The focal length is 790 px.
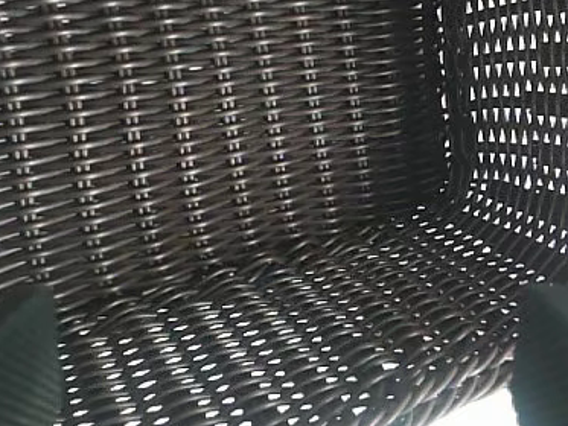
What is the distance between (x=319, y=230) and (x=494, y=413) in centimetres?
18.0

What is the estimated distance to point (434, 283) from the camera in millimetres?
327

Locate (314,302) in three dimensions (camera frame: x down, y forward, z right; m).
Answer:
(0.035, 0.314, 0.012)

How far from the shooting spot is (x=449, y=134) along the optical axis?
383mm

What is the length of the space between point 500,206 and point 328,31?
115mm

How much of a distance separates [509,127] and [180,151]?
14.9cm

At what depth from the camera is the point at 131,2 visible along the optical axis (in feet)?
0.95

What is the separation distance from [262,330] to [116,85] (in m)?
0.11

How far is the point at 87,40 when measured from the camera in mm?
285

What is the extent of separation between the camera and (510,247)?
13.93 inches

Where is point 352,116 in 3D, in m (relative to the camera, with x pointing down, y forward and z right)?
(-0.044, 0.355, 0.031)

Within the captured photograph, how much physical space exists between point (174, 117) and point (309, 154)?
0.07 m

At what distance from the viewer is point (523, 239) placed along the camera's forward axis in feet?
1.17

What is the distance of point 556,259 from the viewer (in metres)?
0.34

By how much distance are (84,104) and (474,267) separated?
17.6 centimetres

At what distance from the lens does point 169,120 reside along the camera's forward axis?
30.8 cm

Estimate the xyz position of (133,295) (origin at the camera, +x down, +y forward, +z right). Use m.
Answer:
(0.032, 0.310, -0.059)

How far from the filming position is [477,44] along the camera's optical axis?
35.5 cm
